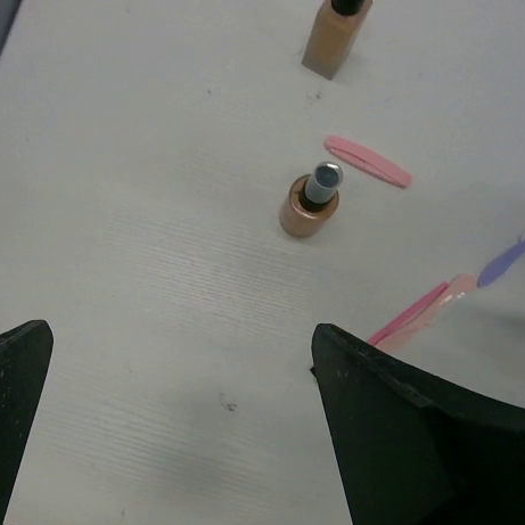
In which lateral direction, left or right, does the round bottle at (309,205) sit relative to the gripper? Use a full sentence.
To grasp the round bottle at (309,205), the jaws have to slide right.
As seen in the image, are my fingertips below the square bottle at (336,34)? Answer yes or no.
Yes.
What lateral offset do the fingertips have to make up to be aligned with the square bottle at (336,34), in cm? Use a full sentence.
The left/right displacement of the square bottle at (336,34) relative to the tool tip is 11.0 centimetres right.
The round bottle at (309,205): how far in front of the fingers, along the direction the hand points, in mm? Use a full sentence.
The forward distance from the fingertips along the gripper's axis to the round bottle at (309,205) is 158 millimetres.
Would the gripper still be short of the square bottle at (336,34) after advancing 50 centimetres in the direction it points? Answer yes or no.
No
